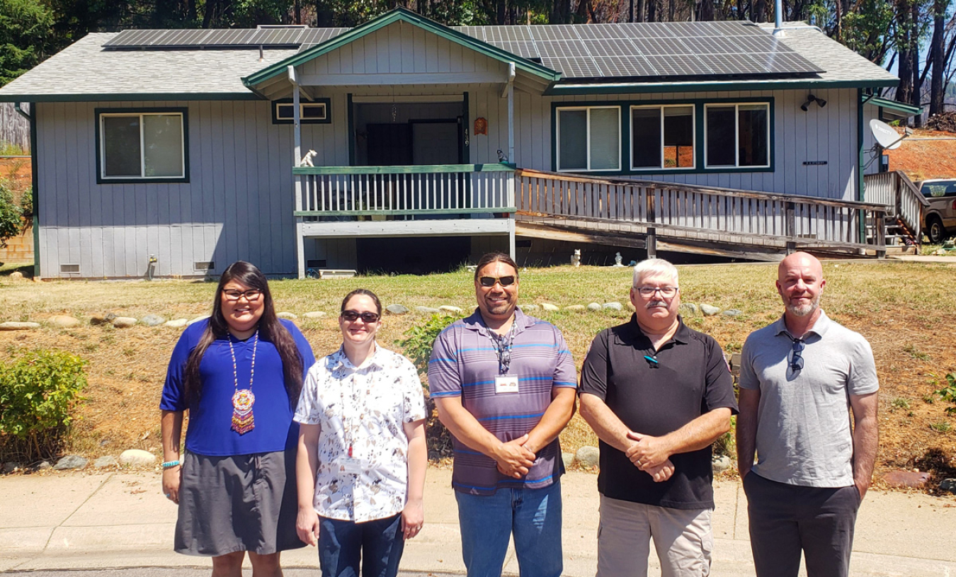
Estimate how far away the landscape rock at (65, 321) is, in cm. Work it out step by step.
Edge pixels: (47, 320), (79, 322)
Physical size ≈ 33.4 cm
Size in the image = √((79 - 47)² + (322 - 320)²) = 32 px
Focal length ≈ 860 px
Depth = focal length × physical size / size in the image = 860 × 33.4 / 32 = 897.6 cm
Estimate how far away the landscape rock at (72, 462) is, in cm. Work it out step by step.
Edge pixels: (54, 465), (87, 463)
Physical size ≈ 25.8 cm
Size in the image = √((87 - 54)² + (465 - 463)²) = 33 px
Depth = focal length × physical size / size in the image = 860 × 25.8 / 33 = 672.4 cm
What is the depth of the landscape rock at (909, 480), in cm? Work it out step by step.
Edge pixels: (882, 478), (929, 479)
Physical size ≈ 32.9 cm
Size in the image = √((929 - 882)² + (479 - 478)²) = 47 px
Depth = focal length × physical size / size in the image = 860 × 32.9 / 47 = 602.0 cm
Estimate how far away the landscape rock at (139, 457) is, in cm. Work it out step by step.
Edge pixels: (119, 457), (156, 458)
Physical size ≈ 28.3 cm
Size in the image = √((156 - 119)² + (458 - 457)²) = 37 px
Depth = focal length × physical size / size in the image = 860 × 28.3 / 37 = 657.8 cm
